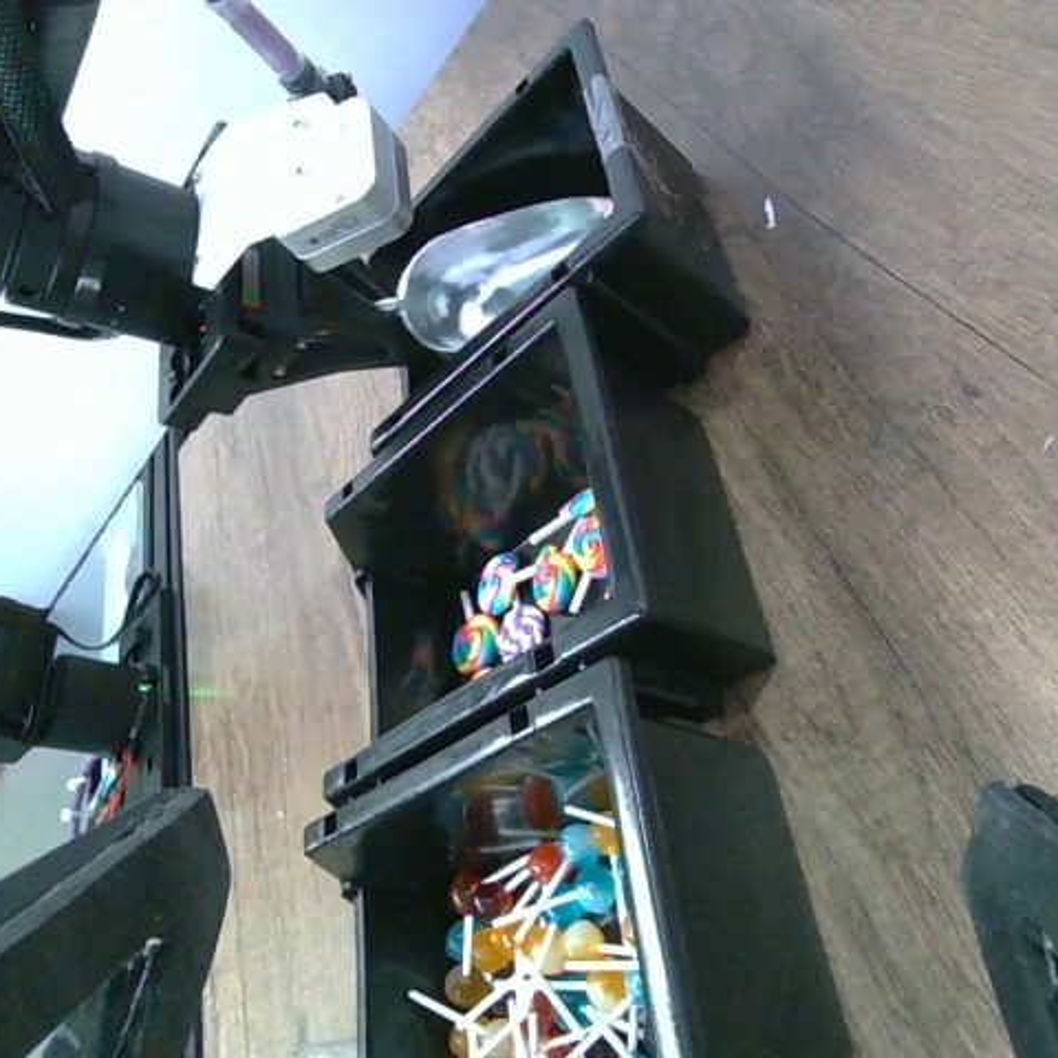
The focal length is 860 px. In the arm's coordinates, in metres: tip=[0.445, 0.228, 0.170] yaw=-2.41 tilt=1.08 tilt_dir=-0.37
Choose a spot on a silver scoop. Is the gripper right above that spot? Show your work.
Silver scoop: at (466, 276)
Spot straight below the gripper: (1031, 905)
Error right in the image ~ -0.152 m
Error up in the image ~ 0.244 m
Image right, in the arm's axes = (cos(yaw), sin(yaw)) = (cos(-2.41), sin(-2.41)) = (-0.744, -0.668)
Image up, in the arm's axes = (-sin(yaw), cos(yaw)) = (0.668, -0.744)
Move = error right * image right + error up * image up = -0.152 * (-0.744, -0.668) + 0.244 * (0.668, -0.744) = (0.276, -0.080) m
Goal = tip + move = (0.445, 0.228) + (0.276, -0.080) = (0.721, 0.148) m
Length of the move = sqrt(0.276**2 + (-0.080)**2) = 0.287 m
Lined up (within 0.02 m)? 0.287 >= 0.02, so no
